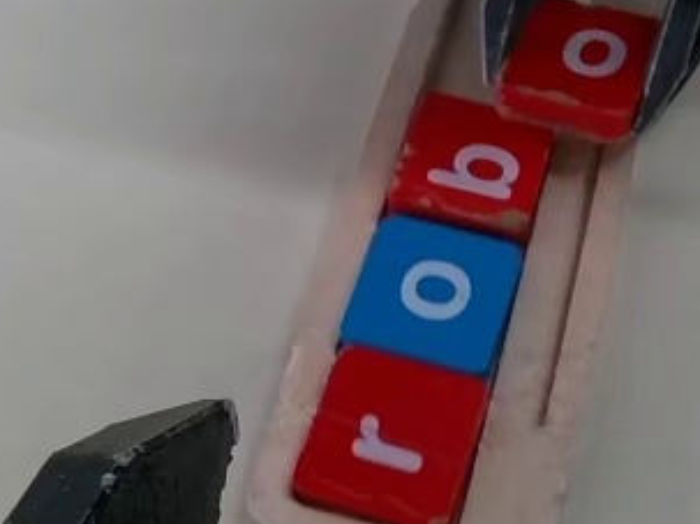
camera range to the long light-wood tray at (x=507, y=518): 6.3 inches
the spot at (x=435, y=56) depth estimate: 8.7 inches
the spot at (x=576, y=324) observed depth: 7.1 inches
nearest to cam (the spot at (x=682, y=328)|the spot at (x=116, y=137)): the spot at (x=682, y=328)
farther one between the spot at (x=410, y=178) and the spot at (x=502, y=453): the spot at (x=410, y=178)
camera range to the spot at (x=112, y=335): 7.5 inches
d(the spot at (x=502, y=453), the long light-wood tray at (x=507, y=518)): 0.5 inches
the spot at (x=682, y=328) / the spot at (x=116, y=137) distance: 5.2 inches
